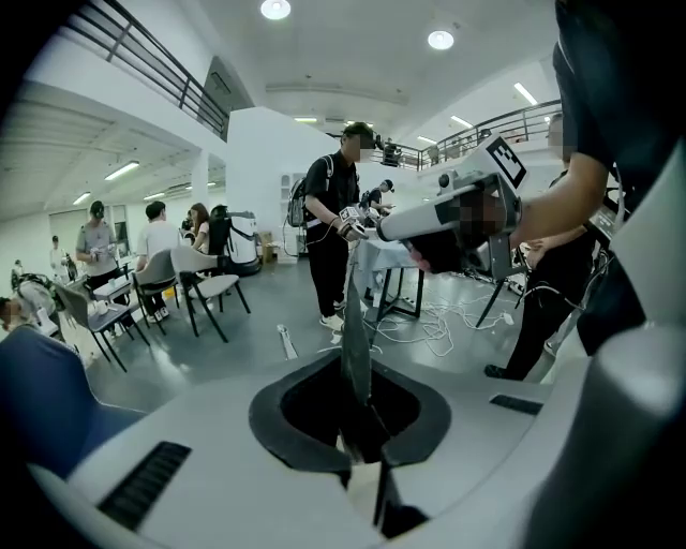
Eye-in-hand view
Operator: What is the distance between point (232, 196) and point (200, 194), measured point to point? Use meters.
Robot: ~0.892 meters.
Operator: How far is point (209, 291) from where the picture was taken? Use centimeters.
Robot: ~110.2 centimeters.
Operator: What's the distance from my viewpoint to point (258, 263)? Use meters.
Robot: ~2.943 meters.
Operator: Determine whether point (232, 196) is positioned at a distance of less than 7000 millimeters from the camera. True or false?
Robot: True.
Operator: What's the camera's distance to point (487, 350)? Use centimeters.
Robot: ~114.1 centimeters.
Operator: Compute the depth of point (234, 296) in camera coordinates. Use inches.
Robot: ~77.4 inches.
